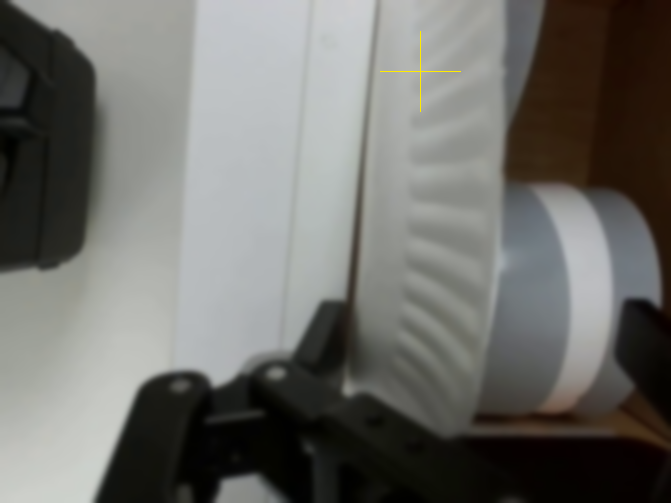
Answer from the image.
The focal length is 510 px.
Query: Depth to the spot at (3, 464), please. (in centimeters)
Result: approx. 51.1 cm
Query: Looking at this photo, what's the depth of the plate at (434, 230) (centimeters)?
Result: approx. 13.2 cm
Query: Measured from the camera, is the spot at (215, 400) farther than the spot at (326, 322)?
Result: nope
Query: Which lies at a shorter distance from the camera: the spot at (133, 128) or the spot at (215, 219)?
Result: the spot at (215, 219)
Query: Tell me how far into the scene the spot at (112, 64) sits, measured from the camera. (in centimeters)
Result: approx. 47.7 cm
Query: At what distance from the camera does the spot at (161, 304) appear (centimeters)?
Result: approx. 50.0 cm
